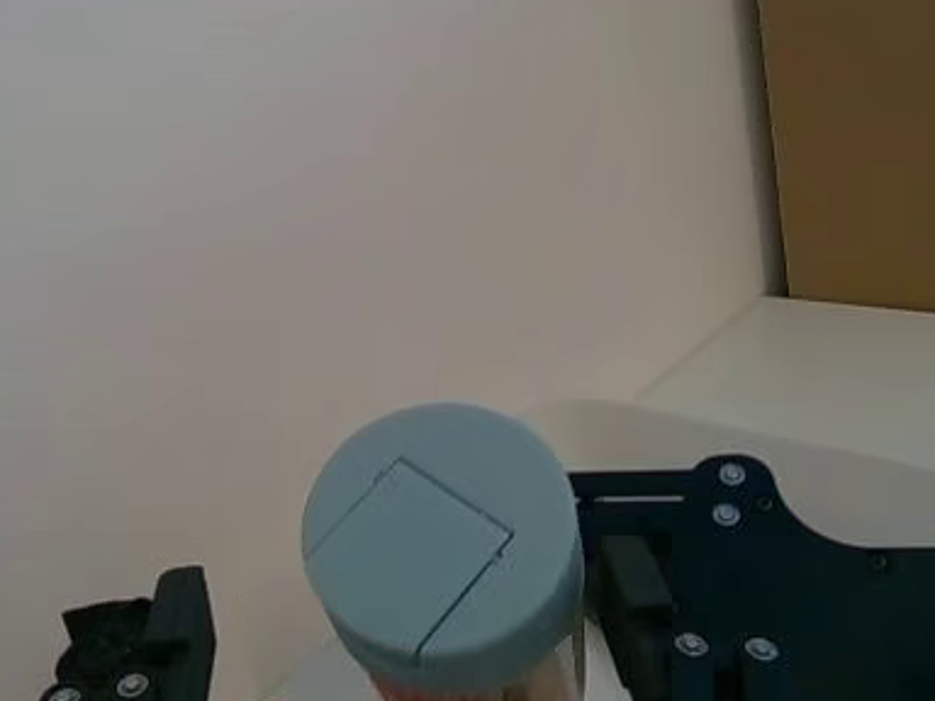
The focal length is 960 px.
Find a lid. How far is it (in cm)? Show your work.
Position in the image: (439, 539)
Opposite edges: (303, 551), (580, 551)
Size in the image = 580 − 303 = 277 px
Actual size ≈ 4.8 cm
Depth = focal length × actual size / size in the image = 960 × 4.8 / 277 = 16.6 cm
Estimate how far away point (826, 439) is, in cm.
64.2
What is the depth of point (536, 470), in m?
0.169
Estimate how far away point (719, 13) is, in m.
0.807
